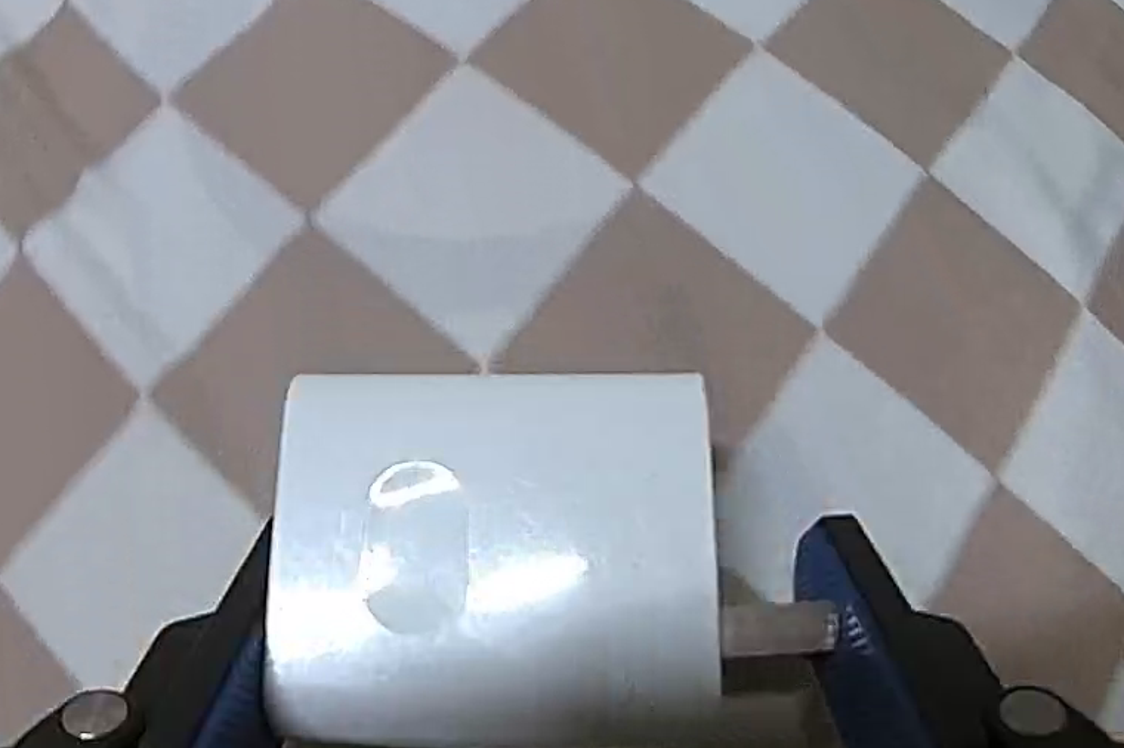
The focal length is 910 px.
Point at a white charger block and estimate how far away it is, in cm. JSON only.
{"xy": [491, 566], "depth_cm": 9.0}
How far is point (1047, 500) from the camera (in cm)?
13.0
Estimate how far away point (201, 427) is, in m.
0.128
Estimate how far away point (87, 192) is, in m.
0.141
